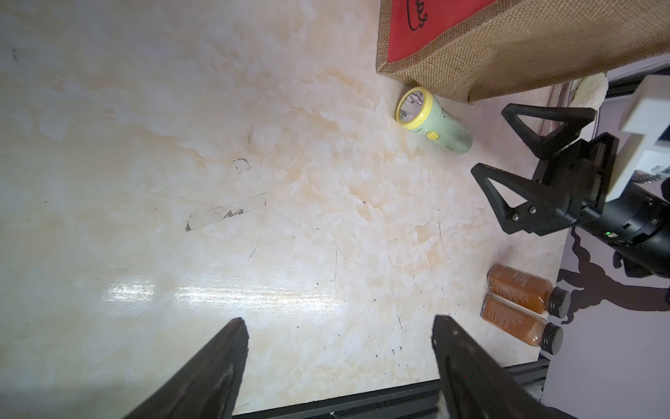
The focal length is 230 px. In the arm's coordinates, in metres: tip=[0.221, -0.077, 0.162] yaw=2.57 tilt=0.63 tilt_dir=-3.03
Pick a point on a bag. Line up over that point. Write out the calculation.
Bag: at (550, 44)
Going straight down, the gripper lands at: (260, 243)
Offset right in the picture: about 0.239 m
Offset up in the picture: about 0.174 m
Picture right, in the arm's axes = (cos(yaw), sin(yaw)) = (cos(2.57), sin(2.57)) = (-0.841, 0.541)
Picture up, in the arm's axes = (-sin(yaw), cos(yaw)) = (-0.541, -0.841)
Move = offset right * picture right + offset up * picture up = 0.239 * (-0.841, 0.541) + 0.174 * (-0.541, -0.841) = (-0.295, -0.017) m
Goal = tip + move = (0.221, -0.077) + (-0.295, -0.017) = (-0.074, -0.094) m
Distance to move = sqrt((-0.295)^2 + (-0.017)^2) = 0.295 m
Lined up already (within 0.02 m)? 0.295 >= 0.02, so no
